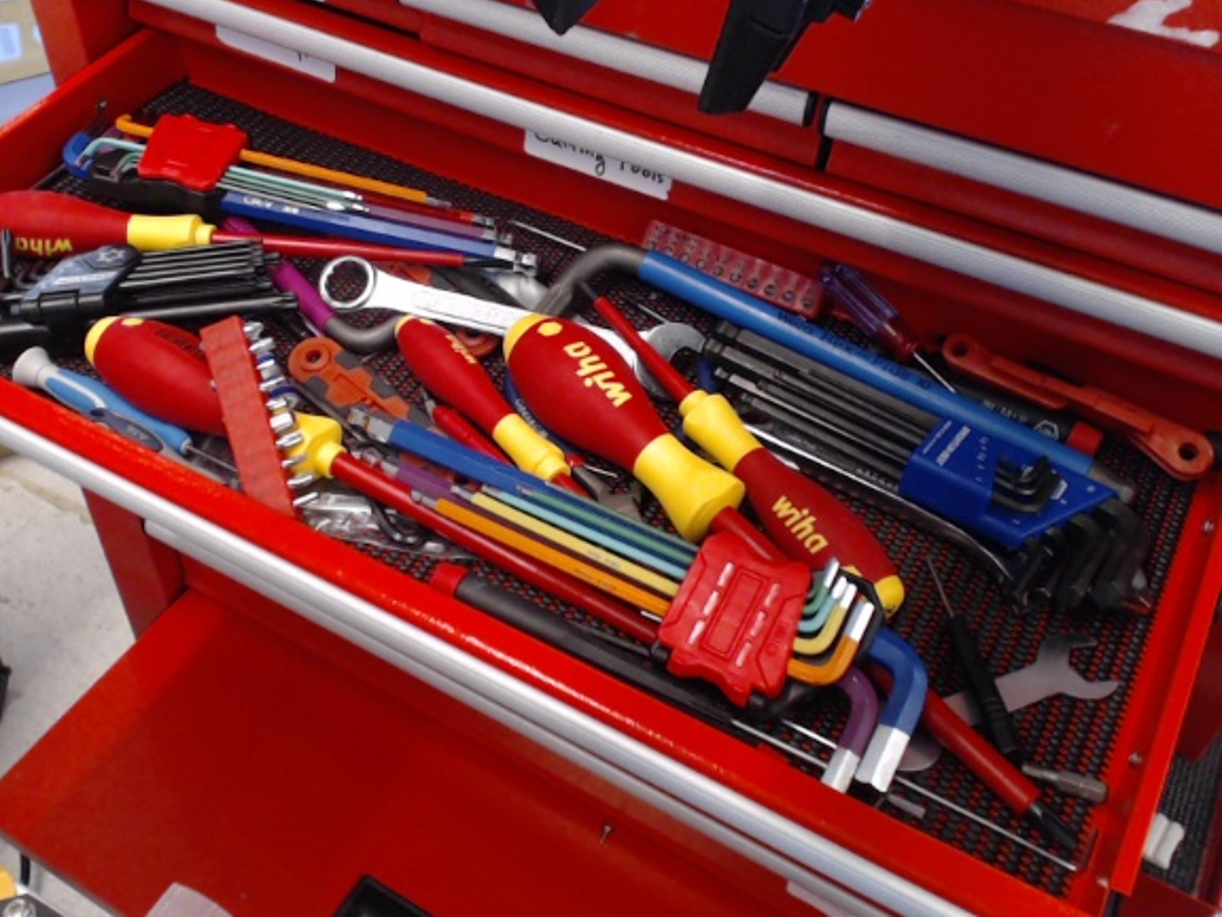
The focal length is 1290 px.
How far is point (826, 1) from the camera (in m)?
0.30
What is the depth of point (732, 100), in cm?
32.0
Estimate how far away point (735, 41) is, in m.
0.31
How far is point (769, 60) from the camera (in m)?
0.31
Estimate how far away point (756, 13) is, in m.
0.30
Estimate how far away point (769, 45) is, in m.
0.30
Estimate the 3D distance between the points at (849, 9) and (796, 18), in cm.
1.2
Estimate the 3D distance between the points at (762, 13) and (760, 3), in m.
0.003
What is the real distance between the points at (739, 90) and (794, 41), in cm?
2.3
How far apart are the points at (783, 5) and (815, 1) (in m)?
0.01
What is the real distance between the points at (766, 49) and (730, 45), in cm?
1.0
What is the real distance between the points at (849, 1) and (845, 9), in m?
0.002
